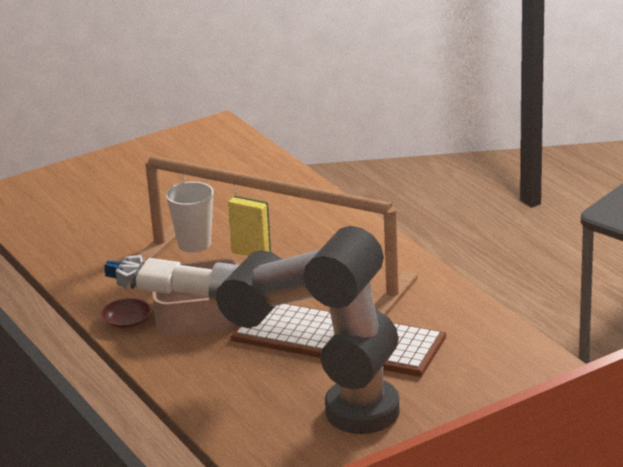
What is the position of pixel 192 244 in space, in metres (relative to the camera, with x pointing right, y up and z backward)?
(-0.222, -0.021, -3.342)

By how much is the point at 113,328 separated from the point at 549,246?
224.5 cm

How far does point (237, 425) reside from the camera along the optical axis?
2.94m

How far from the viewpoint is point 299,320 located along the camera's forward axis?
3.18m

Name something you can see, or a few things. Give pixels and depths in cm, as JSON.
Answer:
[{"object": "sponge", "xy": [248, 226], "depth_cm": 330.5}]

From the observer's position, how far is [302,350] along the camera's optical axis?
3.11 m

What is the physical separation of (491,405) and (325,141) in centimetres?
300.7

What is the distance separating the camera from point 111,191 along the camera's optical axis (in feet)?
12.06

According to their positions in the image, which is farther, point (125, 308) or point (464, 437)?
point (125, 308)

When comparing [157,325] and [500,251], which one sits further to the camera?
[500,251]

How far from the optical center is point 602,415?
9.404ft

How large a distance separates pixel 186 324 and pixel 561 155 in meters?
2.74

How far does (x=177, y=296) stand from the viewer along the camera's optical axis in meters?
3.30

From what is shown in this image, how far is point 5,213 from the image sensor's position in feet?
11.87

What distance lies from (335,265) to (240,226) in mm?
577

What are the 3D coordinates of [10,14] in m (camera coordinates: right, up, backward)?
(-0.911, 0.663, -5.399)

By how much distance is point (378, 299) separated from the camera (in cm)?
326.3

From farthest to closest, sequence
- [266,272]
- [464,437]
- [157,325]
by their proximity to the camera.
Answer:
[157,325] → [266,272] → [464,437]
